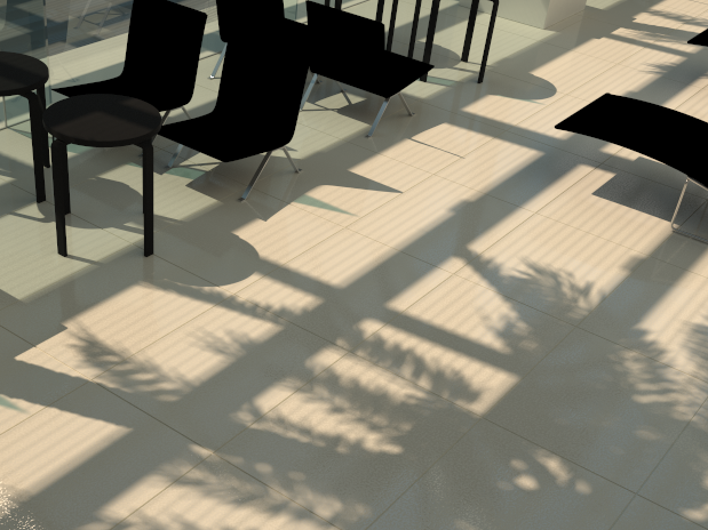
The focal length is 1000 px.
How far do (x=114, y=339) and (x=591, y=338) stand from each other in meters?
2.69

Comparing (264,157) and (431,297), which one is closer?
(431,297)

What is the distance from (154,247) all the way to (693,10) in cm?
799

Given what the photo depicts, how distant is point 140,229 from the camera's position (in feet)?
20.7

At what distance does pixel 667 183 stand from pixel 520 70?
2307 mm

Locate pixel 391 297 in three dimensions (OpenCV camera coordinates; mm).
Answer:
(220, 198, 5958)

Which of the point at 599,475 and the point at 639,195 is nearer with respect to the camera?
the point at 599,475

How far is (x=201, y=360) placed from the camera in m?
5.20

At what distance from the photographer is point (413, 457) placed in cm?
474

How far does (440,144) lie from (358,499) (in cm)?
408

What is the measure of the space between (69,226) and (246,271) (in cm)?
120

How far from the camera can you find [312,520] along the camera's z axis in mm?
4290

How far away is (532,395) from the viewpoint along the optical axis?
208 inches

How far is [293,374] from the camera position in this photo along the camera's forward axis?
5.19 m

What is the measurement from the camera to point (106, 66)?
8.04m

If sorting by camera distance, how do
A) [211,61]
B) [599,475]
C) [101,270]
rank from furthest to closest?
1. [211,61]
2. [101,270]
3. [599,475]

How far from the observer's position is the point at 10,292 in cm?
553

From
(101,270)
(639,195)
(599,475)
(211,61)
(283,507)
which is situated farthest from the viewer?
(211,61)

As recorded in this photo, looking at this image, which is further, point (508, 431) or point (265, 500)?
point (508, 431)

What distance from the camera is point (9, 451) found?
14.5 feet

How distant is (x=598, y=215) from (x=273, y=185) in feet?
7.43

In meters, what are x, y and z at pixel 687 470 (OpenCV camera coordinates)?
(1.62, 1.00, 4.91)

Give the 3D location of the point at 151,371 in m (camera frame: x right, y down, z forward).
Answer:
(-1.04, 0.55, 5.06)
